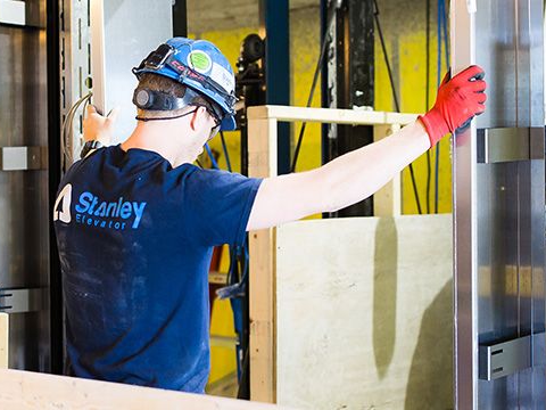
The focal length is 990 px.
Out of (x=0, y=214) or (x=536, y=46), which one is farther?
(x=0, y=214)

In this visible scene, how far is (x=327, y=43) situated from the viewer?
12.7 ft

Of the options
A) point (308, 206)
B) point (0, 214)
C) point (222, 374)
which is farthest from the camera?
point (222, 374)

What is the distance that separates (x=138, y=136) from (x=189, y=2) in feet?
15.5

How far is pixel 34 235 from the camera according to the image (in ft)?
9.27

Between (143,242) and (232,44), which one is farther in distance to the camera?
(232,44)

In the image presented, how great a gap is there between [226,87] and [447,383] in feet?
7.18

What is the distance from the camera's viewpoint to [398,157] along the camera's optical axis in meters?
1.76

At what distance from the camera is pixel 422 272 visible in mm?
3620

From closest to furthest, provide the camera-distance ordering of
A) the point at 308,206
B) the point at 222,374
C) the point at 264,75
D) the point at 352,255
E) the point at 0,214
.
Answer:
the point at 308,206 < the point at 0,214 < the point at 352,255 < the point at 264,75 < the point at 222,374

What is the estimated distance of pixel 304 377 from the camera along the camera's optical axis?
310 centimetres

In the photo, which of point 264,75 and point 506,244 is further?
point 264,75

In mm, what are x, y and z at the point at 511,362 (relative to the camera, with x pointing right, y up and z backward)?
(470, -311, -1967)

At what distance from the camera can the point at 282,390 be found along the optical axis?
9.96ft

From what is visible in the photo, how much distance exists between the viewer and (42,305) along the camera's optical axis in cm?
280

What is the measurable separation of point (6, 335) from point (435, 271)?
190cm

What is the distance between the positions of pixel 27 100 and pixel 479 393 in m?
1.56

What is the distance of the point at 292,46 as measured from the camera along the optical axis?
6682 mm

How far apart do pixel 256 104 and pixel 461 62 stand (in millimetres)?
2169

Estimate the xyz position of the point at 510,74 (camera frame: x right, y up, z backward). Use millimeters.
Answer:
(472, 259, -1983)

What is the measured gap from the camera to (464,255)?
1.92m

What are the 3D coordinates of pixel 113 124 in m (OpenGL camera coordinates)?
(-0.40, 0.20, -2.44)

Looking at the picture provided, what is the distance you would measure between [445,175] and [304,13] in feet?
5.01
